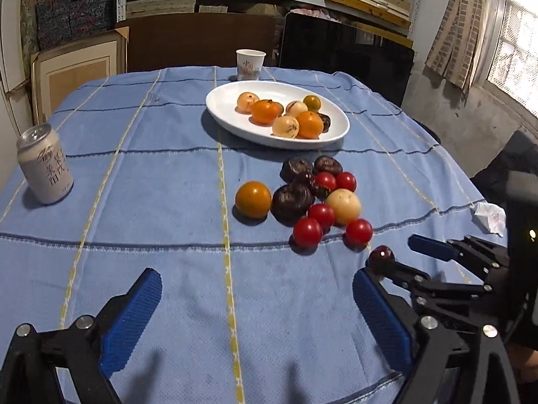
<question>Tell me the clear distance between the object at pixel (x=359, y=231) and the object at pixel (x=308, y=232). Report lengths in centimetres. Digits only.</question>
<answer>3.4</answer>
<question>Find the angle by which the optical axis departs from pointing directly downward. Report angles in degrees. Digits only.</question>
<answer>45</answer>
